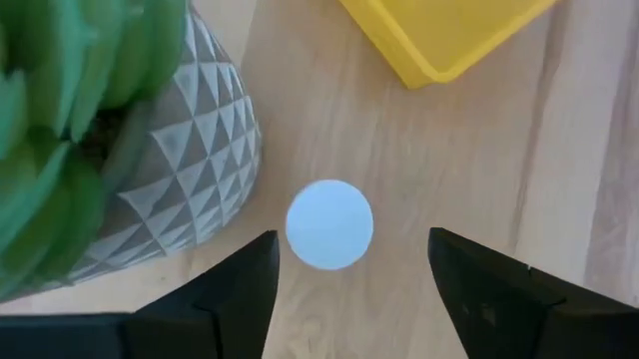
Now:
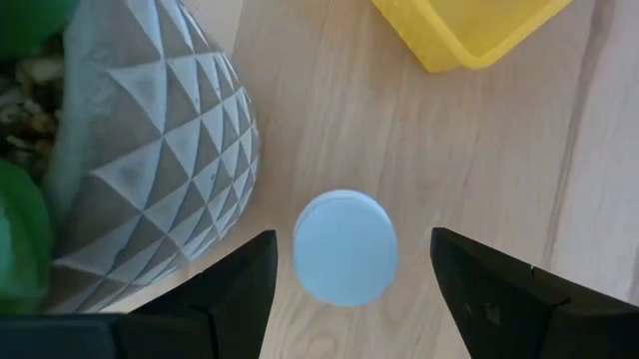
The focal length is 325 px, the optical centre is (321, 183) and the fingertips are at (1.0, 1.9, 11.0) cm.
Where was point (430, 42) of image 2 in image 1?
[405, 60]
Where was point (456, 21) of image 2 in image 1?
[425, 43]
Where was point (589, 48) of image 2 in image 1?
[544, 69]
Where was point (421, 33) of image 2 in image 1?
[398, 53]
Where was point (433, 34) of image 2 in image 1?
[406, 53]
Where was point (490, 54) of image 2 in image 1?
[453, 70]
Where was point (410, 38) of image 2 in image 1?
[391, 57]
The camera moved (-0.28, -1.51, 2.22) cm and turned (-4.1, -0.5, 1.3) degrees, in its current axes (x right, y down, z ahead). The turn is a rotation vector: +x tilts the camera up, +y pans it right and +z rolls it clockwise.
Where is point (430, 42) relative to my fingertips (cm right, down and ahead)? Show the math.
Same point in image 1: (405, 60)
Lens distortion: small
With the camera's turn undone = (405, 60) rotated by (4.1, 0.5, -1.3) degrees = (407, 30)
Disparity in x = 407 - 430 = -23 px
Pixels from centre = 407 - 321 = 86 px
Depth = (focal length × move right - pixels from centre × move ahead) / disparity = (325 × (-0.28) - 86 × 2.22) / (-23) = (-91 - 190.92) / (-23) = -281.92 / (-23) = 12.3 cm
Right of the camera = (x - centre x) × depth / focal length = (430 - 321) × 12.3 / 325 = 4.1 cm
Down from the camera = (y - centre y) × depth / focal length = (42 - 183) × 12.3 / 325 = -5.3 cm
From the fingertips = (right, down, depth) - fingertips = (4.1, -5.3, 12.3) - (1.0, 1.9, 11.0) = (3.1, -7.2, 1.3) cm
Between the fingers? no
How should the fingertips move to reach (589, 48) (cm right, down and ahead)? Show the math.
Same point in image 1: (544, 69)
Lens distortion: small
With the camera's turn undone = (544, 69) rotated by (4.1, 0.5, -1.3) degrees = (552, 36)
Disparity in x = 552 - 589 = -37 px
Pixels from centre = 552 - 321 = 231 px
Depth = (focal length × move right - pixels from centre × move ahead) / disparity = (325 × (-0.28) - 231 × 2.22) / (-37) = (-91 - 512.82) / (-37) = -603.82 / (-37) = 16.3 cm
Right of the camera ≈ 13.6 cm
Down from the camera ≈ -6.9 cm
From the fingertips = (right, down, depth) - fingertips = (13.6, -6.9, 16.3) - (1.0, 1.9, 11.0) = (12.6, -8.8, 5.3) cm
Between the fingers? no
